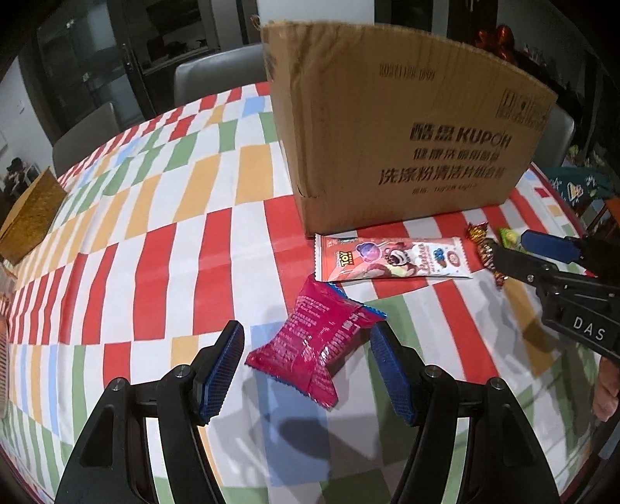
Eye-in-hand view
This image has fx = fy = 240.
Measured from the camera, the surface at 405,168 is 13.8 cm away.
Measured from the camera, the surface at 359,141 is 11.6 cm away.
Measured from the camera, the surface at 398,318 is 15.0 cm away.
